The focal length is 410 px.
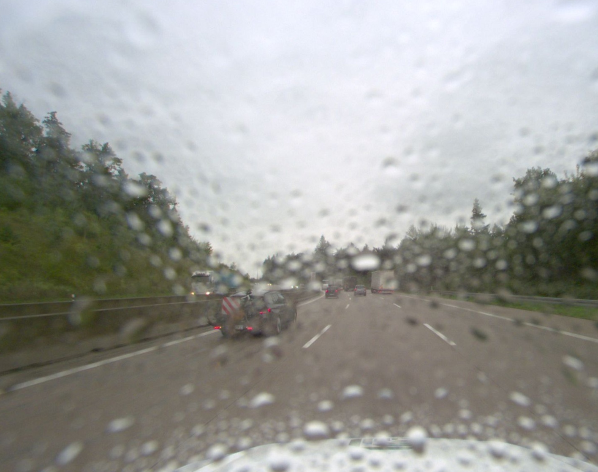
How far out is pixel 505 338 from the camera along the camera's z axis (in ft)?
32.7

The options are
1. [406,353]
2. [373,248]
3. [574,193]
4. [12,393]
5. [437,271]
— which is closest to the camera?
[12,393]

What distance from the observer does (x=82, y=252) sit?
6012 cm

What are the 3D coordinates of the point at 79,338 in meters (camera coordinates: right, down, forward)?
(-5.04, 2.47, 10.69)

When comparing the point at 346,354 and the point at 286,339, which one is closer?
the point at 346,354

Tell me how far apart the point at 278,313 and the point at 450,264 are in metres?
63.2

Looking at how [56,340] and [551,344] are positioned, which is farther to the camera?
[56,340]

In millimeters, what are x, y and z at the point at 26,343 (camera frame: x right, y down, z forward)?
(-5315, 2204, 9262)

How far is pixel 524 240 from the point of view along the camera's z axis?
29882mm

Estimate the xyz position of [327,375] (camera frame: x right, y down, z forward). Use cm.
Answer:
(52, 233, 676)

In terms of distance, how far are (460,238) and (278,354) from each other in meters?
67.5

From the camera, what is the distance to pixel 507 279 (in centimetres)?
3721

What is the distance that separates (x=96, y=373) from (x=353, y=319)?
37.5 ft

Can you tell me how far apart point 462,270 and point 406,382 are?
5611cm

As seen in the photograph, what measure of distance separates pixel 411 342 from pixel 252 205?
17.8 feet

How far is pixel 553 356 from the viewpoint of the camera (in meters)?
7.24

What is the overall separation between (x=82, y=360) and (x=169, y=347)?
1.73m

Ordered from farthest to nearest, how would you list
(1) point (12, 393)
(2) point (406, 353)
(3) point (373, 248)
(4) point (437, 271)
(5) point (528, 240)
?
(4) point (437, 271) > (3) point (373, 248) > (5) point (528, 240) > (2) point (406, 353) > (1) point (12, 393)

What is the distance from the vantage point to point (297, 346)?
10285 mm

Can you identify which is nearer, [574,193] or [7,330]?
[7,330]

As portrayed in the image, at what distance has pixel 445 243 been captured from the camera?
68910 millimetres

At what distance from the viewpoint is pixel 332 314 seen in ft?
69.4

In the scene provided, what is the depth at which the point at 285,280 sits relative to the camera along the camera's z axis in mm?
10998
